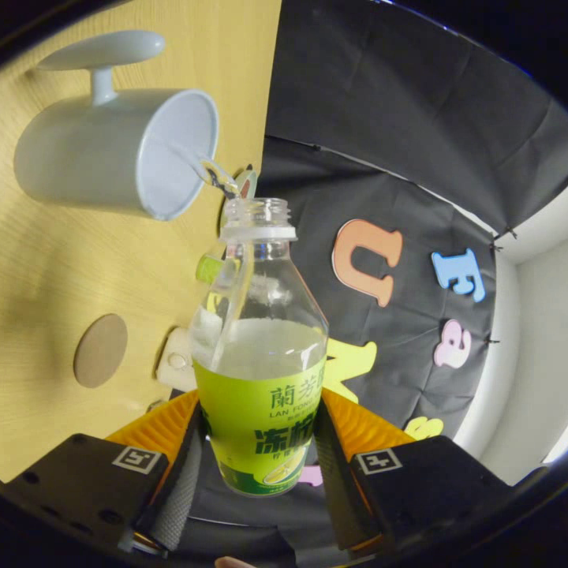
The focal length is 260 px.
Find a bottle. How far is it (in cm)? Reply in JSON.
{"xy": [258, 328], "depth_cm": 9.3}
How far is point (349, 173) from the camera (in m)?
0.845
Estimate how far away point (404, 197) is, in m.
0.879
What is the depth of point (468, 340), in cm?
89.4
